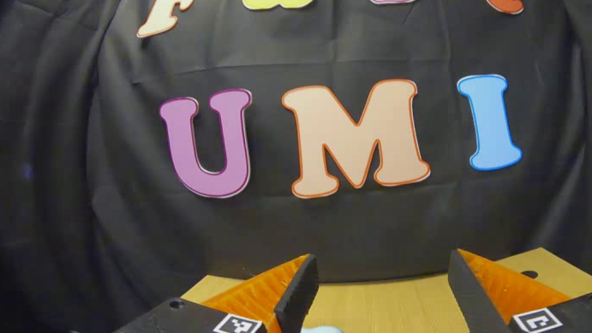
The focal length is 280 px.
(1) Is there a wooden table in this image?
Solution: yes
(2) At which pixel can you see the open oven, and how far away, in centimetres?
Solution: not visible
